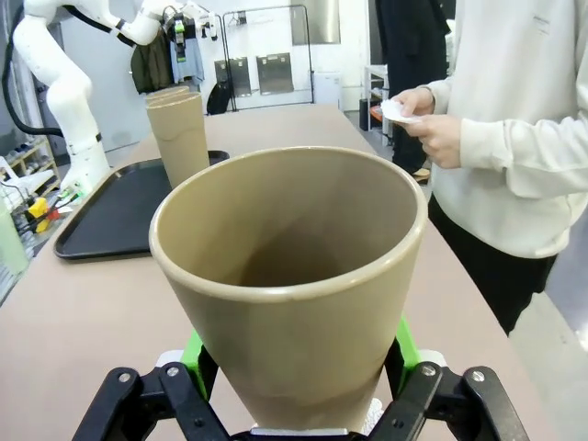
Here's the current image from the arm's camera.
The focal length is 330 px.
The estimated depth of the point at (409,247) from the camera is 0.075 m.
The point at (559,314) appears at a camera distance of 1.228 m.
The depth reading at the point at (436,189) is 0.625 m.
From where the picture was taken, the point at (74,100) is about 0.707 m away.
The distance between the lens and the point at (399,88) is 2.045 m.
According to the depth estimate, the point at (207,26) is 0.837 m from the camera.
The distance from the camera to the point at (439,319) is 0.280 m.
